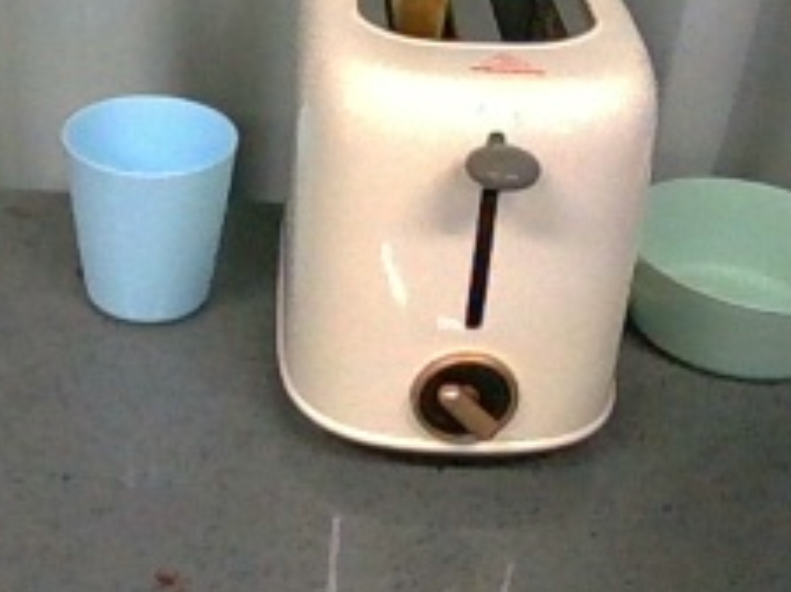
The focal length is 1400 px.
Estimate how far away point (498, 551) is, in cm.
52.5
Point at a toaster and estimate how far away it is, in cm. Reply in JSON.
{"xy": [474, 162], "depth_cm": 46.7}
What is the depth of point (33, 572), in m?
0.508
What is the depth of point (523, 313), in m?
0.514
